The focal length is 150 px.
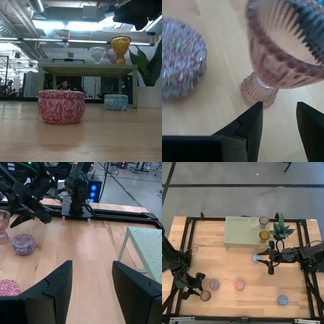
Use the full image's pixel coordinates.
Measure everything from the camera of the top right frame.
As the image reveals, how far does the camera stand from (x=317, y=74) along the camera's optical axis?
0.073m

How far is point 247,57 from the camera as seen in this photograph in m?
0.175

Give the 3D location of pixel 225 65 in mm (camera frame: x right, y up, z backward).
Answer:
(-18, 17, -162)

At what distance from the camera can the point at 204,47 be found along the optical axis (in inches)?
4.62

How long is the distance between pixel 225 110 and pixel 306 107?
0.245ft

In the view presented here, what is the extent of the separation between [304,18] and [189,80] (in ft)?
0.303

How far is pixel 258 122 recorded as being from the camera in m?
0.081

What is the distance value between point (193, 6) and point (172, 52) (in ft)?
0.380

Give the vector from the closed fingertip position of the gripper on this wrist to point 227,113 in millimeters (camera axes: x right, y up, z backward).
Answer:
(-41, -9, -29)

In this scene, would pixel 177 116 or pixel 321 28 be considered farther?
pixel 177 116

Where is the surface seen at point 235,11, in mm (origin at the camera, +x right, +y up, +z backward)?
(-11, 101, -214)

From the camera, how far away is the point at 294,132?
139 millimetres

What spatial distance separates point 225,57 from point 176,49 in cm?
6.3

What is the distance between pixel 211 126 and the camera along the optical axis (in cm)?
12.7

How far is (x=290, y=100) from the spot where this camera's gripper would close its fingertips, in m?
0.057

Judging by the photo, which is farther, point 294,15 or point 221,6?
point 221,6

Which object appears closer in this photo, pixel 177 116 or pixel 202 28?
pixel 177 116

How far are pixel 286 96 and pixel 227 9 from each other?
14.7 cm

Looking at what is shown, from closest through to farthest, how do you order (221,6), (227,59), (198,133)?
(198,133)
(227,59)
(221,6)

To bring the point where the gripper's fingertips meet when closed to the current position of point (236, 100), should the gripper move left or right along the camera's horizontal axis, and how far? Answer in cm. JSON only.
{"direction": "left", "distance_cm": 3.3}

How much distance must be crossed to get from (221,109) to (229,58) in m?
0.060

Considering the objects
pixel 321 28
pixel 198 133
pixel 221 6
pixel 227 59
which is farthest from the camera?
pixel 221 6

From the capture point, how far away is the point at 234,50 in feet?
0.577

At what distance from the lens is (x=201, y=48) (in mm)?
116

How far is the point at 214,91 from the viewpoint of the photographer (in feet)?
0.473

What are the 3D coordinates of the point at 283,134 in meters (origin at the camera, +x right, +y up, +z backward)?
(0.039, -0.052, -0.136)

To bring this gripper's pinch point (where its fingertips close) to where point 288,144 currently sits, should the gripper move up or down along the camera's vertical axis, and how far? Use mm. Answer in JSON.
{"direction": "down", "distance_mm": 40}
